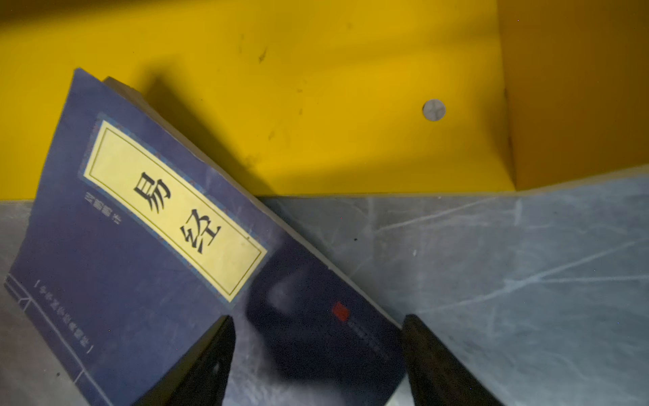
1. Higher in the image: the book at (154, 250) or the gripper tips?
The book at (154, 250)
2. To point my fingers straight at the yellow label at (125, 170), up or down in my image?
Up
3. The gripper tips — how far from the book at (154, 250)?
Approx. 3.3 in
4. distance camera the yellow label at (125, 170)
Approx. 4.3 in
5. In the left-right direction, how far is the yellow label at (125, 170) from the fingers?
Left: 3.5 in
